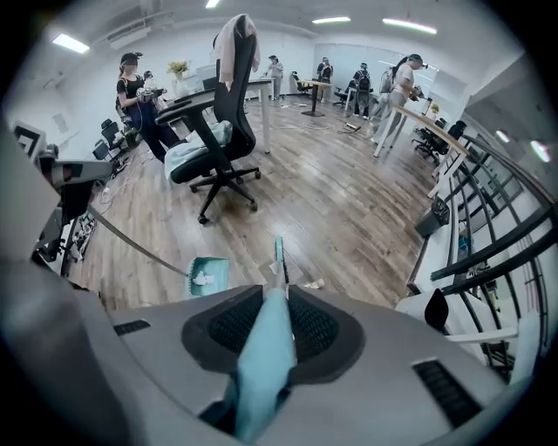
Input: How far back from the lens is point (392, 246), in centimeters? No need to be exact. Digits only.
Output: 79
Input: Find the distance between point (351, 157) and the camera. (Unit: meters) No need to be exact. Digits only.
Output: 1.41
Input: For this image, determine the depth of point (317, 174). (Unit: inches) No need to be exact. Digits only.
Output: 47
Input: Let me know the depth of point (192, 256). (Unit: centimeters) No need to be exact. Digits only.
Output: 78
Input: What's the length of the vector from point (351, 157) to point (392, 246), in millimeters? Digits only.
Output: 1172
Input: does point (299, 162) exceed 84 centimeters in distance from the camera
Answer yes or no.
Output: yes
